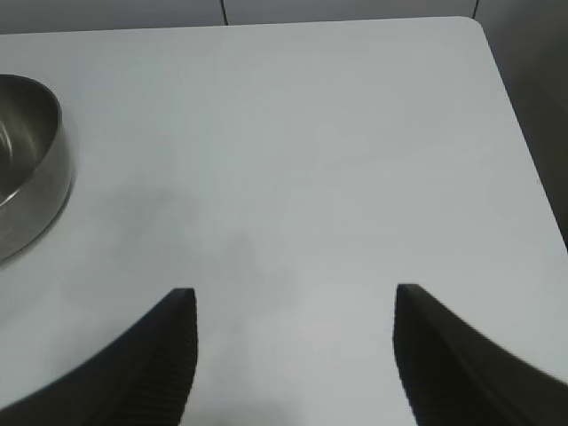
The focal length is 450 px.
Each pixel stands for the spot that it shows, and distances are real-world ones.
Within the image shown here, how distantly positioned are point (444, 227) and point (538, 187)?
0.105m

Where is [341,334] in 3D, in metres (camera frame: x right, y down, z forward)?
(0.040, 0.097, 0.336)

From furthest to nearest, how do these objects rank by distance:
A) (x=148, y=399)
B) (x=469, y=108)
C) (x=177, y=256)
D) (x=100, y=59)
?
1. (x=100, y=59)
2. (x=469, y=108)
3. (x=177, y=256)
4. (x=148, y=399)

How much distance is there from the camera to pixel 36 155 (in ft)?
1.509

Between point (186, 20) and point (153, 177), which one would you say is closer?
point (153, 177)

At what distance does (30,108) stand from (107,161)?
84 mm

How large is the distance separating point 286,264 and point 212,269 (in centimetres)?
6.1

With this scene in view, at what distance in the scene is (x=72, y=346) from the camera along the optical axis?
1.117 feet

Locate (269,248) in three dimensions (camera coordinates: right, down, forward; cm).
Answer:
(-1.5, 3.9, 38.8)

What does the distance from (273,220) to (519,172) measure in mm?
237

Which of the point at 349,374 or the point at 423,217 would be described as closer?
the point at 349,374

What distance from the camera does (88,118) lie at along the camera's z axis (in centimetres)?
51.1

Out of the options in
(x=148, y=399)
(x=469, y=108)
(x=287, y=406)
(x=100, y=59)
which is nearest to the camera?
(x=148, y=399)

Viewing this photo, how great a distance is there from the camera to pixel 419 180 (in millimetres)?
432

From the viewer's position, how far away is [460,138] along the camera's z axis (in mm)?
468

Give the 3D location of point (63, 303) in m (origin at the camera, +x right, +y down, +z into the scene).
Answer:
(-0.177, 0.080, 0.363)

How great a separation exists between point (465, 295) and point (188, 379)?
0.956 feet

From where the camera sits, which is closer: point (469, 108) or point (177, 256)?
point (177, 256)

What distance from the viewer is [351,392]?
310 mm

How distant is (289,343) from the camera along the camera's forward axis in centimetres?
33.4

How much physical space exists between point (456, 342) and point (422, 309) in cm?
1.4

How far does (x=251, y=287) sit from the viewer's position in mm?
364

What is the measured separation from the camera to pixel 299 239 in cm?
39.3
